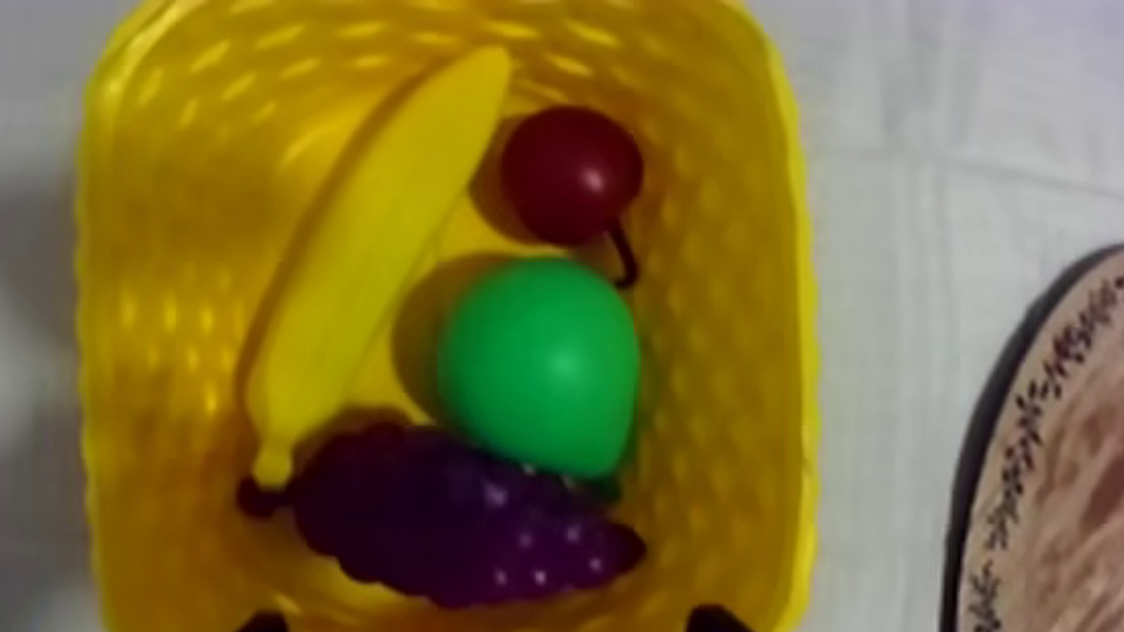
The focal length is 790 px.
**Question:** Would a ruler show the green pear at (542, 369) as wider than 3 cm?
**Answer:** Yes

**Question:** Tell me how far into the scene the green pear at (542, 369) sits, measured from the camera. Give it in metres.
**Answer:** Approx. 0.240 m

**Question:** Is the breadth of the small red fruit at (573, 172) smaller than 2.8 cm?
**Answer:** No

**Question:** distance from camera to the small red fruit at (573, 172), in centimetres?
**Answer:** Approx. 24.9 cm

